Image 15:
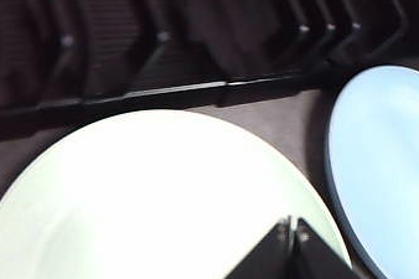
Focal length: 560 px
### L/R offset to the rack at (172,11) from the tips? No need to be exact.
0.08 m left

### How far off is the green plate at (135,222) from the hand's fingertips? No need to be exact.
Approx. 0.20 m

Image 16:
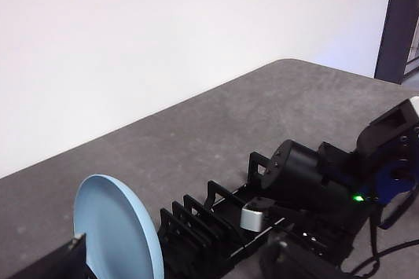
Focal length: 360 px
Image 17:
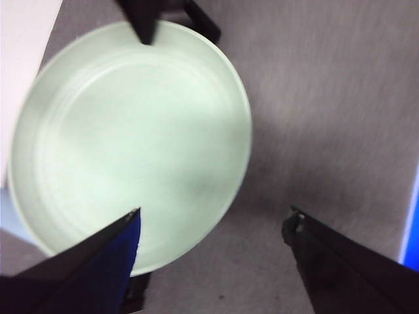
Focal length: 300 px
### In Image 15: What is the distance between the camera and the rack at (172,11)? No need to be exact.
Approx. 0.38 m

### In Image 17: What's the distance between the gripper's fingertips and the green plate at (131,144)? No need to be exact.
Approx. 0.16 m

